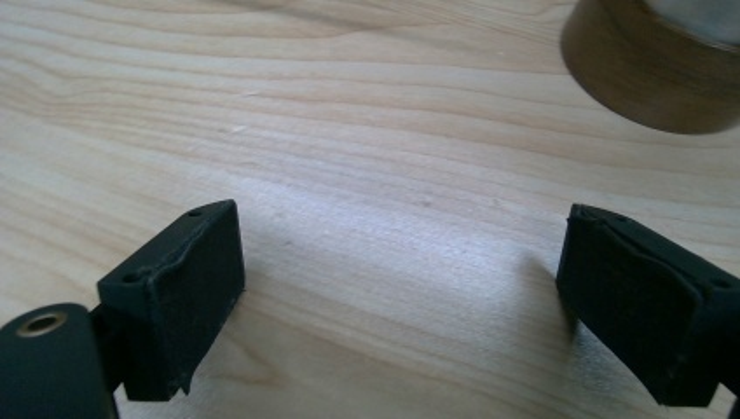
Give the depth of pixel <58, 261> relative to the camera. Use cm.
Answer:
10.4 cm
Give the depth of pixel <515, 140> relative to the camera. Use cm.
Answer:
12.1 cm
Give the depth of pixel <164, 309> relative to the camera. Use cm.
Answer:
6.2 cm
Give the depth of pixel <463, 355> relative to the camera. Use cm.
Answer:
9.4 cm
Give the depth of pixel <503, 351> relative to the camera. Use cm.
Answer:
9.4 cm
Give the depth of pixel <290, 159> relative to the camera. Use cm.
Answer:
11.8 cm
